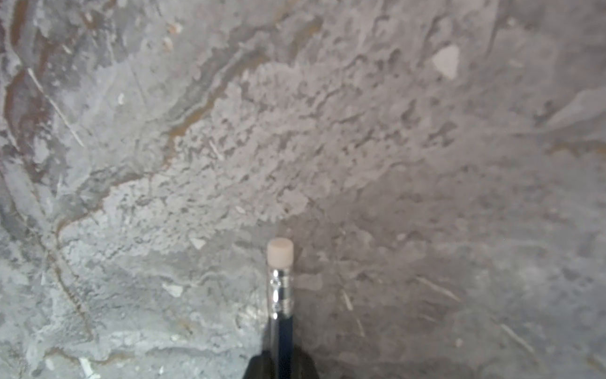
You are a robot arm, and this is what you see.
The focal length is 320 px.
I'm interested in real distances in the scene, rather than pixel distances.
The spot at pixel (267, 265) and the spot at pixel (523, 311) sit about 0.063 m from each other.
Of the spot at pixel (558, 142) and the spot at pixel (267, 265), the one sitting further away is the spot at pixel (267, 265).
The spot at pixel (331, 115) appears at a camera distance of 0.074 m.
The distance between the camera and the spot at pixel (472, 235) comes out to 0.075 m.
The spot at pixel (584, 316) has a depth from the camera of 0.074 m.
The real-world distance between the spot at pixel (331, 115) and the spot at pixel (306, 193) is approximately 0.019 m.
